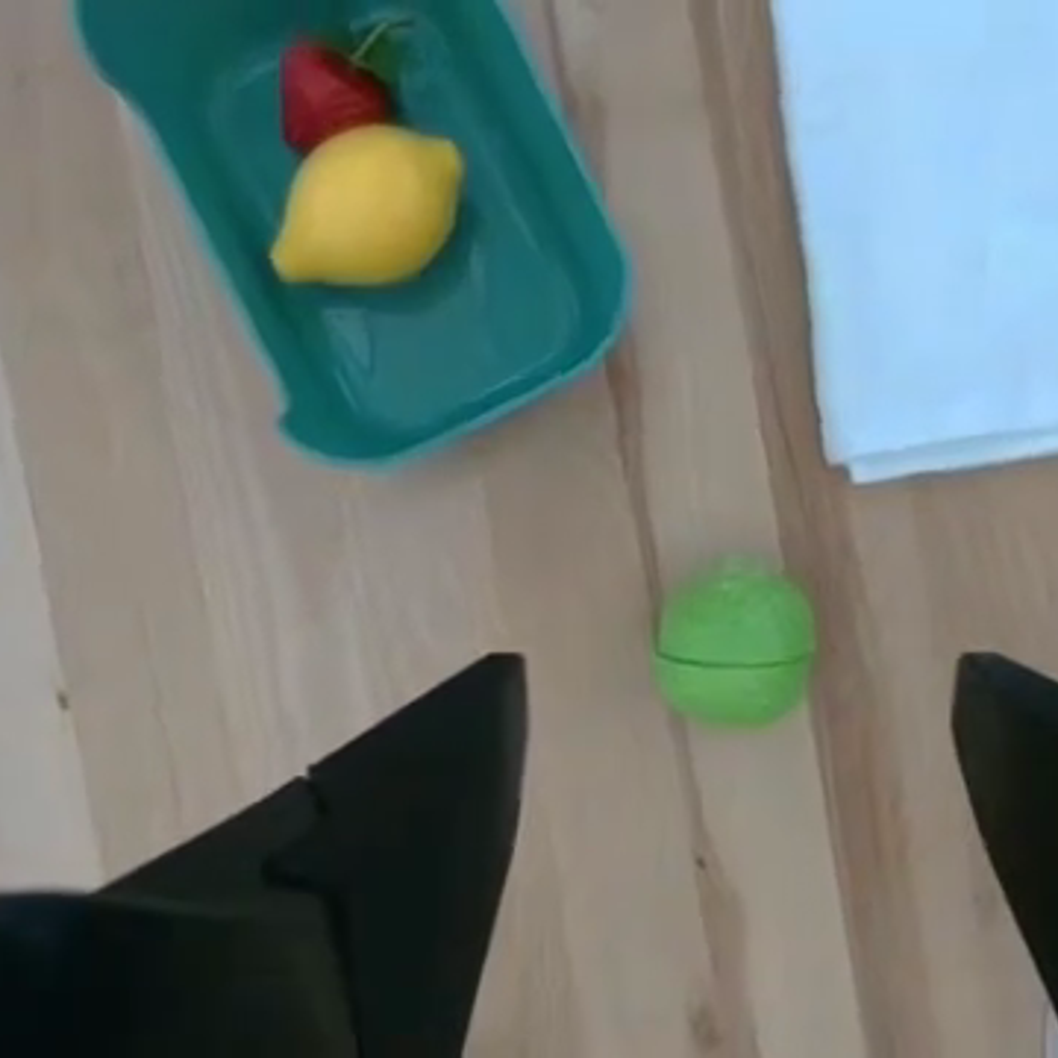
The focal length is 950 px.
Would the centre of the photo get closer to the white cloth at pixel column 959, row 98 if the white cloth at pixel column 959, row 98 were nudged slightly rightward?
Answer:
no
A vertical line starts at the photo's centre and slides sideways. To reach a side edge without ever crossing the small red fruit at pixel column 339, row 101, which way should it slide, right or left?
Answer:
right
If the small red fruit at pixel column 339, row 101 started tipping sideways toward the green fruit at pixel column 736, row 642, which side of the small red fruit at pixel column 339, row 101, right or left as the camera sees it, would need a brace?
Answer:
right
